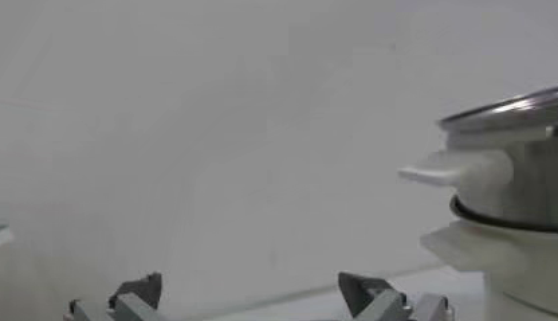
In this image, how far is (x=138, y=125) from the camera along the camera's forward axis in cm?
63.6

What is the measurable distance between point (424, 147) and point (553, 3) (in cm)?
25.4

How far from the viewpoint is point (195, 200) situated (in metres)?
0.647

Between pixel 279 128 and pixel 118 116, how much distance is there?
9.39 inches

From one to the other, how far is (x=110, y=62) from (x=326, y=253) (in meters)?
0.425

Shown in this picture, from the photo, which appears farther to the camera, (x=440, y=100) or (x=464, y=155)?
(x=440, y=100)

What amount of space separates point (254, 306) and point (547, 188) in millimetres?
476

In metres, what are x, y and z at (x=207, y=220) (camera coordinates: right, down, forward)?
(-0.109, 0.090, 0.649)

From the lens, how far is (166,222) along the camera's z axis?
646mm

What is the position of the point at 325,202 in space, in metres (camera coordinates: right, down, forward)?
(0.065, 0.061, 0.656)

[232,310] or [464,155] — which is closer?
[464,155]

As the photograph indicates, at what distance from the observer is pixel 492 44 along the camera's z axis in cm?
65.1

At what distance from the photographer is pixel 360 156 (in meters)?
0.654

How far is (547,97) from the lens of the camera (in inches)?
18.11

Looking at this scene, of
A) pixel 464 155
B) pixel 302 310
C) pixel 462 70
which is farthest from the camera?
pixel 462 70

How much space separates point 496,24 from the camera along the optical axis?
650mm

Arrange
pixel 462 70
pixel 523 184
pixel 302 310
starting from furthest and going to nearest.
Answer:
1. pixel 462 70
2. pixel 302 310
3. pixel 523 184

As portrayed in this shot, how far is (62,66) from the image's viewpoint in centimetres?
62.7

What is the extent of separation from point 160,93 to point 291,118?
0.196 metres

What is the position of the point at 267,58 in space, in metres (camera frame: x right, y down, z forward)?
(-0.019, -0.145, 0.639)

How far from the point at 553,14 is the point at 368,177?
33.1 cm

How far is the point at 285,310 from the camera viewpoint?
2.028ft

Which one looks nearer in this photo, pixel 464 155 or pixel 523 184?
pixel 523 184
